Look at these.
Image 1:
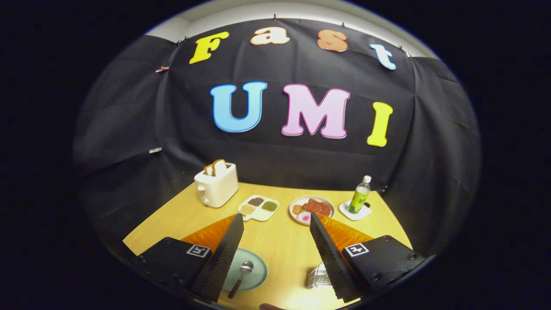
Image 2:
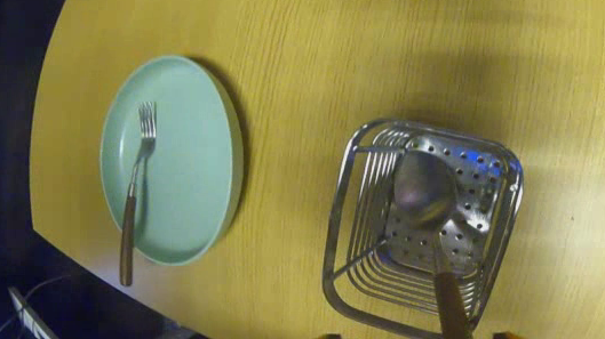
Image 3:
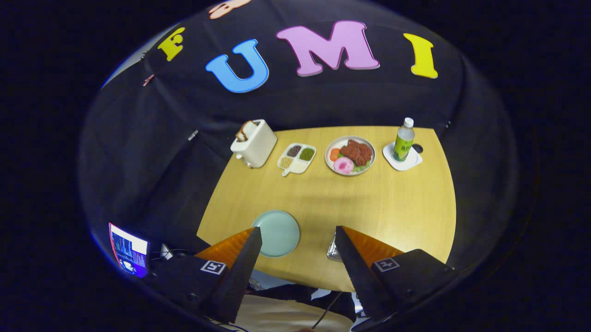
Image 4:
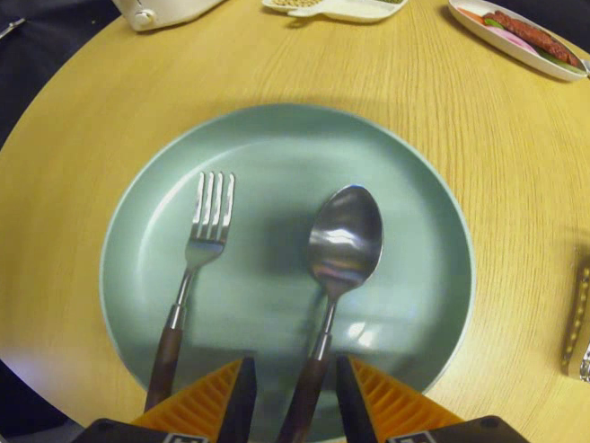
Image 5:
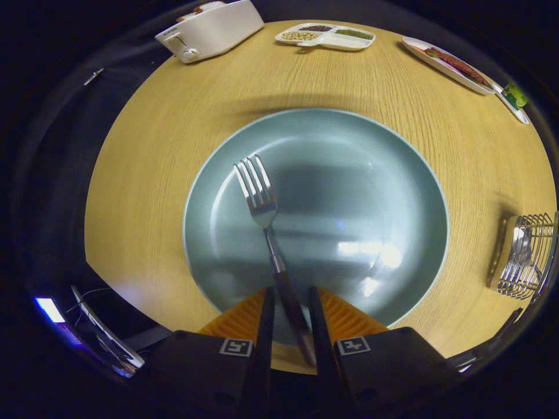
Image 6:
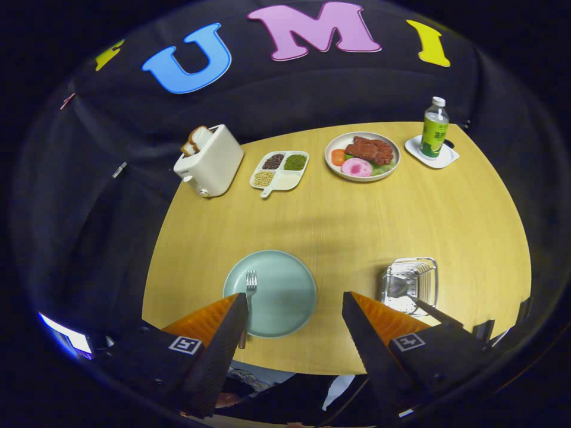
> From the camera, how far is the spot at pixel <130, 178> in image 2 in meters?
0.380
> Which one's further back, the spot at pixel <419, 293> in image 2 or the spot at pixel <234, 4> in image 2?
spot at pixel <234, 4> in image 2
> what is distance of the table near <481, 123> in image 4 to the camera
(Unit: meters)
0.177
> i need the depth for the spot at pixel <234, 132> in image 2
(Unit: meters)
0.285
